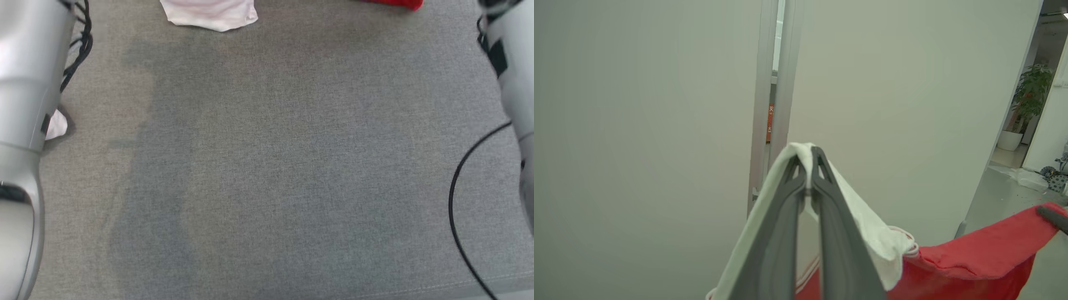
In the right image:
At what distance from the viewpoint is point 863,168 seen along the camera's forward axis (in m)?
0.563

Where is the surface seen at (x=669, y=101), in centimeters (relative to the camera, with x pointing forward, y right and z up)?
(36.3, -23.8, 7.6)

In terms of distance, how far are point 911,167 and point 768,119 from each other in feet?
1.574

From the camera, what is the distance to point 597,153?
1.121 ft

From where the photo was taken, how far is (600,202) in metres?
0.361

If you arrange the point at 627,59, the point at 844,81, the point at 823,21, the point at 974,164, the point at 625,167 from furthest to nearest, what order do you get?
the point at 974,164, the point at 844,81, the point at 823,21, the point at 625,167, the point at 627,59

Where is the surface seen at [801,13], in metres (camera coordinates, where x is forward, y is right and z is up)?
(0.415, 0.002, 0.267)

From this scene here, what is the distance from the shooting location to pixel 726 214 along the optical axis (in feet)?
1.504

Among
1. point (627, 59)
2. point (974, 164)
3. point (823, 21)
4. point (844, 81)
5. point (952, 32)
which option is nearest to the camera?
point (627, 59)

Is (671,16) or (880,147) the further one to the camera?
(880,147)

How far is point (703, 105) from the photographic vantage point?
0.385 m

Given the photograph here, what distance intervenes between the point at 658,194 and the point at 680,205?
4.7cm

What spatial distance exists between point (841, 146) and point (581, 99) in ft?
1.682

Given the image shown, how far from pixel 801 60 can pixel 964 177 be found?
771 mm

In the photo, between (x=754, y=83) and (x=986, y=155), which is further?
(x=986, y=155)

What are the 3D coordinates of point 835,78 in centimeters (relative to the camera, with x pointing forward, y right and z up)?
(47.1, 8.1, 15.0)

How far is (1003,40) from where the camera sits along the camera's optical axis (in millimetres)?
650

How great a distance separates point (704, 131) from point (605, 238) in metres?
0.288

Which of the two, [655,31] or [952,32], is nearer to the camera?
[655,31]

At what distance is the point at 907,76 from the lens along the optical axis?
1.777 ft

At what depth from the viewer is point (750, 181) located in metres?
0.459

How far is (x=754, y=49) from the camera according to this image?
15.56 inches

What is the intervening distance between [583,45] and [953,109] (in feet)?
2.956
